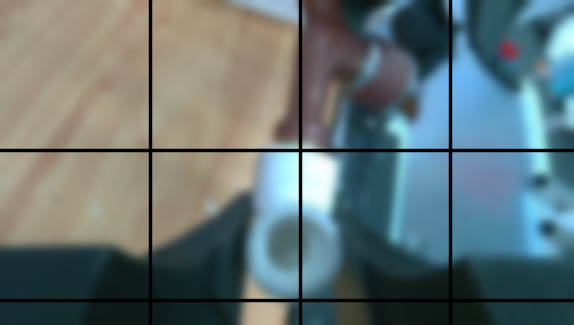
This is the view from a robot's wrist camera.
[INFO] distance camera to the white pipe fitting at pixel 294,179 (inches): 4.5
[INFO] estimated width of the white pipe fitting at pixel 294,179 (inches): 1.1
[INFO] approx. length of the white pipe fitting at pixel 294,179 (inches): 2.2
